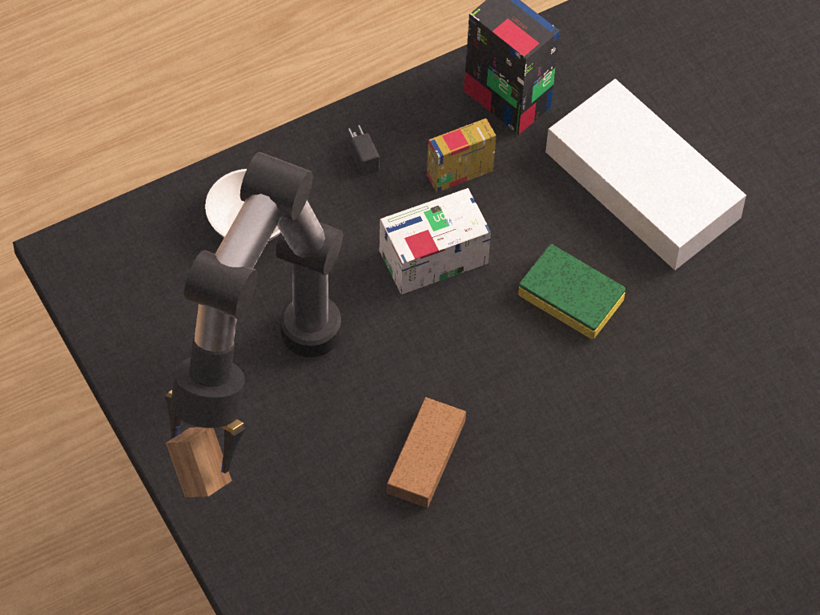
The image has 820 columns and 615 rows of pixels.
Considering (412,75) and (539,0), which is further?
(539,0)

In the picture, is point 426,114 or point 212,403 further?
point 426,114

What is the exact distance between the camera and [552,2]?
15.375 ft

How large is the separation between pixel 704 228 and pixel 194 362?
0.713 m

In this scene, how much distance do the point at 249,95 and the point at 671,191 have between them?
53.84 inches

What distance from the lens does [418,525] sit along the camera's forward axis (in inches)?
125.14

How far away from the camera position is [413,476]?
3182 millimetres

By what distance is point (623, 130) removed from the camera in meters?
3.394

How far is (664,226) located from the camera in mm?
3327

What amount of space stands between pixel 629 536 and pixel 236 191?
0.636 m

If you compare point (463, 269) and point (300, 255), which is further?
point (463, 269)

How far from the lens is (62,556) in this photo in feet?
13.626

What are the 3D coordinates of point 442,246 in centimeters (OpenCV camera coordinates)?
(3.8, -7.1, 328.3)

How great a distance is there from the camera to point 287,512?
125.32 inches

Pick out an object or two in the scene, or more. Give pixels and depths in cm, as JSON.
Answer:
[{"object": "block", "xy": [198, 461], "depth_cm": 298.7}]

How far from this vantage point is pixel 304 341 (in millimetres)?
3257

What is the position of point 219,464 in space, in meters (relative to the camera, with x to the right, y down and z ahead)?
(-0.202, 0.166, 3.010)

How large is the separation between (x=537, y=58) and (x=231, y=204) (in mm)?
404
